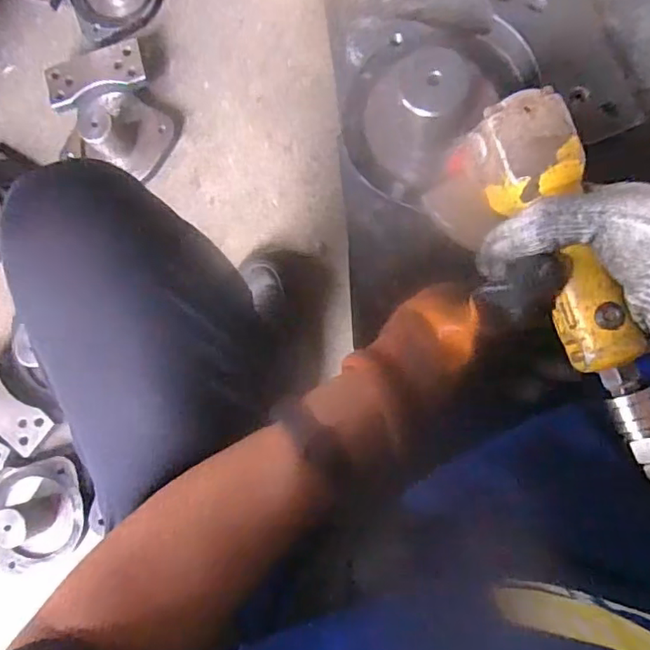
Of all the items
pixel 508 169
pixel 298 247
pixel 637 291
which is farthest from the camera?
pixel 298 247

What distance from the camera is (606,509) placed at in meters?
0.289

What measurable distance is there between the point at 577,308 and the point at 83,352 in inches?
11.07

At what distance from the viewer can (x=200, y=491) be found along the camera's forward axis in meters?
0.297

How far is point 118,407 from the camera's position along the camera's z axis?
0.336 metres

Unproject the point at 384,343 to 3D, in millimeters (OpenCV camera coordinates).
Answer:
(34, 11, 323)

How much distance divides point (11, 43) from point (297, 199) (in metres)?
0.511

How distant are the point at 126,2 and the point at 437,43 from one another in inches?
24.35

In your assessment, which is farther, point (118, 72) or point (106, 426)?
point (118, 72)

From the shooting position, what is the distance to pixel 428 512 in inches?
11.34

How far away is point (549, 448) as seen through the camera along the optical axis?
299 mm

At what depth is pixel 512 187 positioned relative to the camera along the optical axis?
32.6cm

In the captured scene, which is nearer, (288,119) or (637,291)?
(637,291)

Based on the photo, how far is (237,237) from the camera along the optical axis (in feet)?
2.575

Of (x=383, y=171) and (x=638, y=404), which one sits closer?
(x=638, y=404)

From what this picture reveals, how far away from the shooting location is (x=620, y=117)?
401 millimetres

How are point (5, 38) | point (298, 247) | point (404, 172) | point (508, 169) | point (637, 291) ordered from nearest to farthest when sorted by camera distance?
point (637, 291)
point (508, 169)
point (404, 172)
point (298, 247)
point (5, 38)

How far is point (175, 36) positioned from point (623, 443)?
0.829 meters

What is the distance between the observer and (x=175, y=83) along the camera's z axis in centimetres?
83.5

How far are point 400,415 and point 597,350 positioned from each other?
11.4cm

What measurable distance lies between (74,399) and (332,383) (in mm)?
154

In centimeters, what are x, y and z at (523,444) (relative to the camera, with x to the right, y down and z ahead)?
(10.7, 6.4, 30.1)

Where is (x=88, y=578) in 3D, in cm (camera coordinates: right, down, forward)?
(-11.7, 12.5, 27.3)
